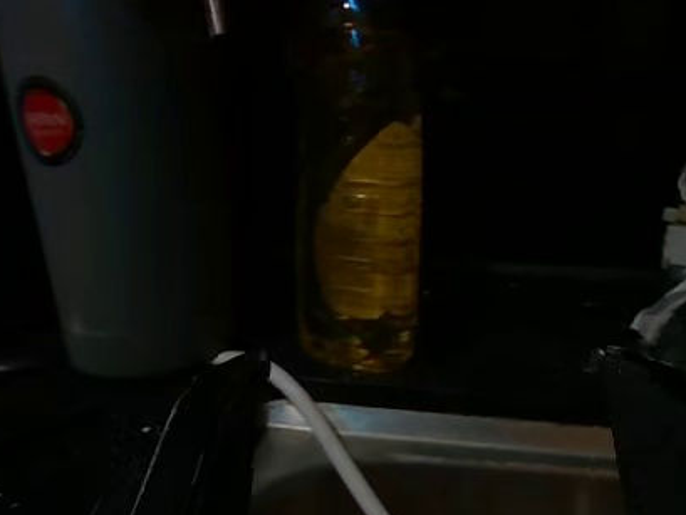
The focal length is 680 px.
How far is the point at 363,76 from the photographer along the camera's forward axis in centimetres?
38.5

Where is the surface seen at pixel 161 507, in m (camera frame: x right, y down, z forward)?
(-0.019, 0.026, 0.071)

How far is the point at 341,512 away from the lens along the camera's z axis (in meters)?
0.38

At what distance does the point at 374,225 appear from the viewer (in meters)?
0.41

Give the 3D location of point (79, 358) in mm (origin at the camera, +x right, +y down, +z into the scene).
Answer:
(-166, 63, 426)

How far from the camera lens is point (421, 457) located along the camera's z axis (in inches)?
15.30

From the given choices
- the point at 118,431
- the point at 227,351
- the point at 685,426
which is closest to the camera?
the point at 685,426

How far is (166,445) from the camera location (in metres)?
0.08

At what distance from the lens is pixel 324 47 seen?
1.271ft

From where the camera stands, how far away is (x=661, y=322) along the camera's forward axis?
35.8cm

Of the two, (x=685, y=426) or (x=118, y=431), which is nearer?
(x=685, y=426)

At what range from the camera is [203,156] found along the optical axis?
0.40 metres

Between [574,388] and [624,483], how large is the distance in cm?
33.3

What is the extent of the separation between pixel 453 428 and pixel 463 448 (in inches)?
0.53

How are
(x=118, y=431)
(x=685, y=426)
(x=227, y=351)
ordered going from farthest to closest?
(x=227, y=351) > (x=118, y=431) > (x=685, y=426)

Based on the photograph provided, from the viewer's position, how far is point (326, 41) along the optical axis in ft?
1.26

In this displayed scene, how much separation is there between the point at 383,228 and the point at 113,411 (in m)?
0.19

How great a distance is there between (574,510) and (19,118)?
38.7 cm

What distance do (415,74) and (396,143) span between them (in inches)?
1.62

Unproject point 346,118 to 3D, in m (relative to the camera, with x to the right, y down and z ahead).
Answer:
(0.002, -0.083, 0.399)

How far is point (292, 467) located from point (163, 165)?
0.618 feet

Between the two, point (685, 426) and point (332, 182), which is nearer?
point (685, 426)
